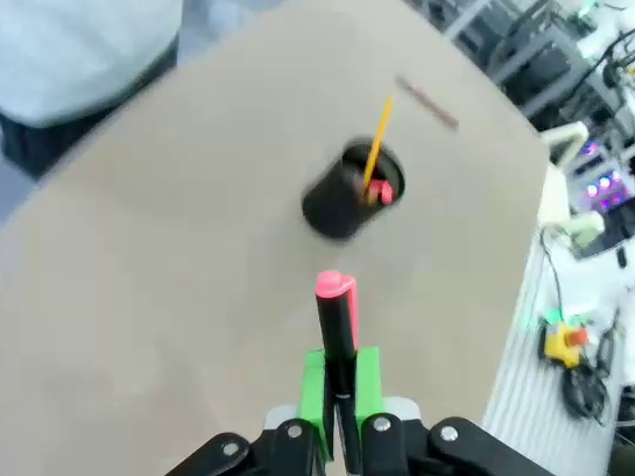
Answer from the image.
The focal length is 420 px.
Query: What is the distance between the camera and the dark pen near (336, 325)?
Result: The dark pen near (336, 325) sits about 134 mm away.
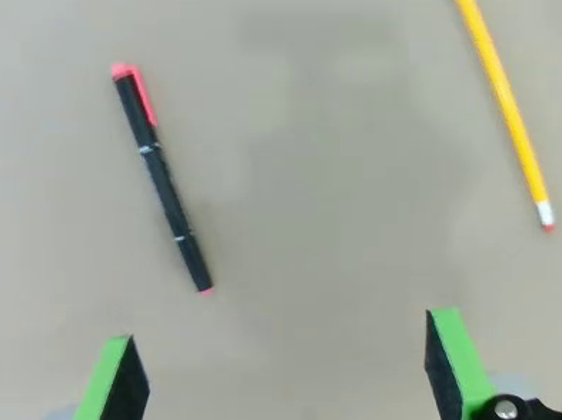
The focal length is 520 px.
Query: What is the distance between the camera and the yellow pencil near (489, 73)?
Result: The yellow pencil near (489, 73) sits about 253 mm away.
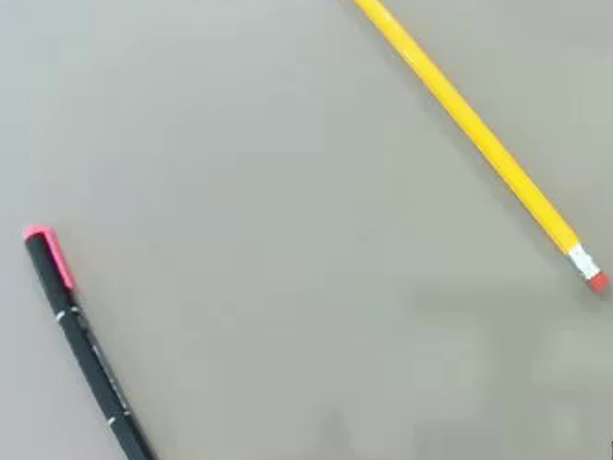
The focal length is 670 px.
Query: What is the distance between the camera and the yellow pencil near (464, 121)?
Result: The yellow pencil near (464, 121) sits about 252 mm away.
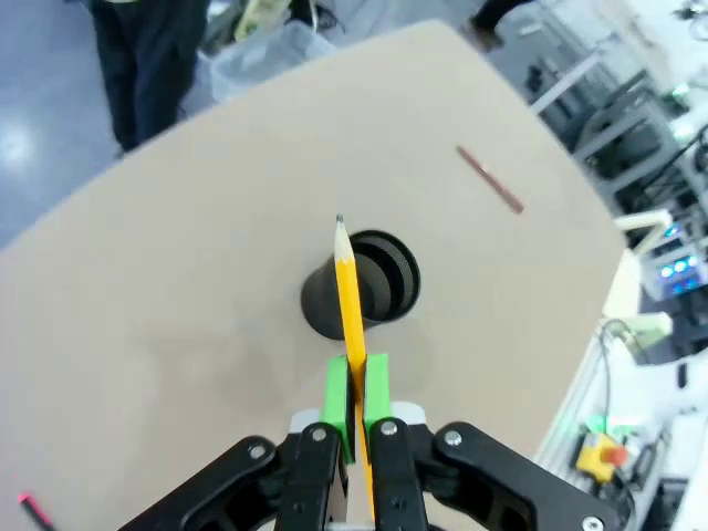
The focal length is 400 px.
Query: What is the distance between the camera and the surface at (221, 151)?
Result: The surface at (221, 151) sits about 421 mm away.
